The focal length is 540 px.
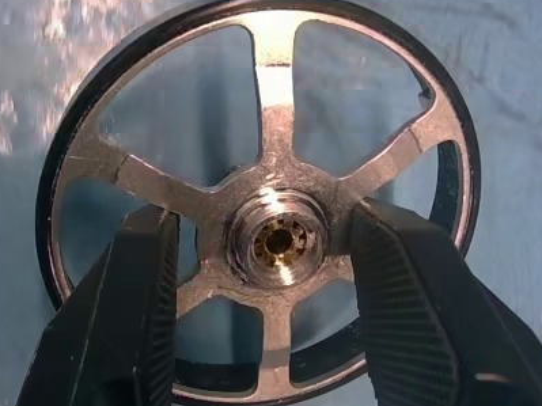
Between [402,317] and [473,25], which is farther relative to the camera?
[473,25]

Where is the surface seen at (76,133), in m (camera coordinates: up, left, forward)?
(0.011, 0.032, 0.084)

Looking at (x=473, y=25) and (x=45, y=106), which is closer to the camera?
(x=45, y=106)

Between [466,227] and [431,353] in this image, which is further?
[466,227]

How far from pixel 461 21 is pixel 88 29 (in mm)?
105

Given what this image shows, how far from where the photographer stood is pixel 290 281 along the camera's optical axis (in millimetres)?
96

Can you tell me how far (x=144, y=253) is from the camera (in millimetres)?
75

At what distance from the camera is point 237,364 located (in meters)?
0.13

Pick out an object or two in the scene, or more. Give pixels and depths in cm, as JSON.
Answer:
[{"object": "rotor", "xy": [261, 236], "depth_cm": 9.3}]

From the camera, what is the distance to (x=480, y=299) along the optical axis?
0.07 m

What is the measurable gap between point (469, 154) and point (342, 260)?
0.03 meters

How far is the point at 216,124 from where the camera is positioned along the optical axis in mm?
131

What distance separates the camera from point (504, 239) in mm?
165

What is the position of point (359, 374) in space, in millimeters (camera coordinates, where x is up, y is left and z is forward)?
(-34, -17, 114)

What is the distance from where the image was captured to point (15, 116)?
0.379 ft

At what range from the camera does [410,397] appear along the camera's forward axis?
76 millimetres

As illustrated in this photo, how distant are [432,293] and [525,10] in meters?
0.13

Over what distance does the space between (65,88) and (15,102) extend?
12mm
